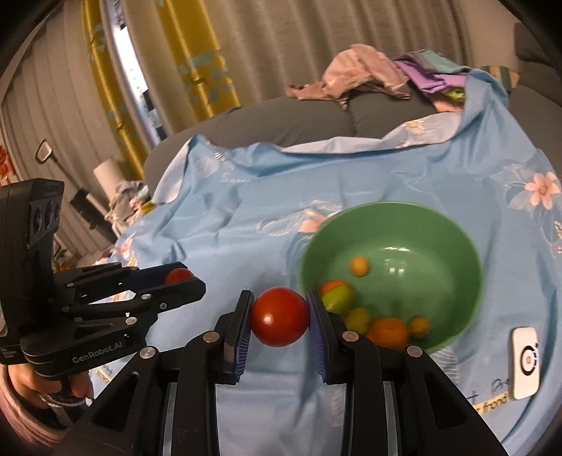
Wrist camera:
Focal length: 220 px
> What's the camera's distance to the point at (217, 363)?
67 mm.
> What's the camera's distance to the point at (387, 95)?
460 mm.
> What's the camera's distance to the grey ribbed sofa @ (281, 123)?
561 mm.
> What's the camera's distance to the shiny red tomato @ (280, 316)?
97 mm.
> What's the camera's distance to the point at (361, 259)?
277 mm.
